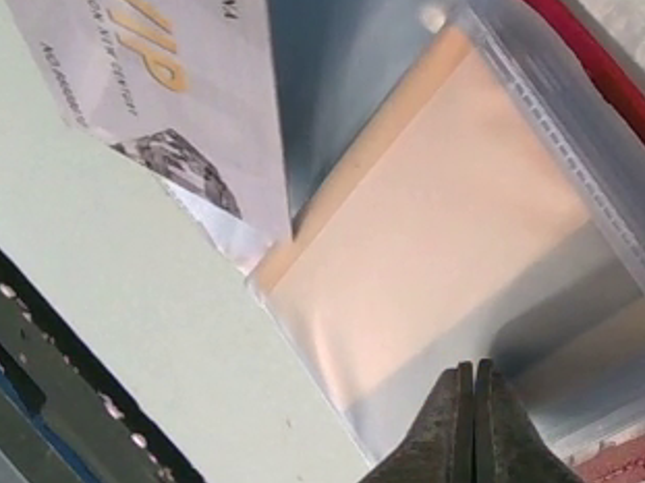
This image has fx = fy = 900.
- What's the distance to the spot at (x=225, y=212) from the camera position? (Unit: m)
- It's about 0.187 m away.
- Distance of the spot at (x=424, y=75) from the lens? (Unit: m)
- Around 0.133 m.
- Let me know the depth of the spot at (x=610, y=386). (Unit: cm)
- 12.9 cm or so.
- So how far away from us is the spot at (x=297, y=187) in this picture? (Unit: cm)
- Maybe 16.6 cm.
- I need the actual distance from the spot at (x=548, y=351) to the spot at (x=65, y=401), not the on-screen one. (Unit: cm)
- My estimate is 24.0 cm.
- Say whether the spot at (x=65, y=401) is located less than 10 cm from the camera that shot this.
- No
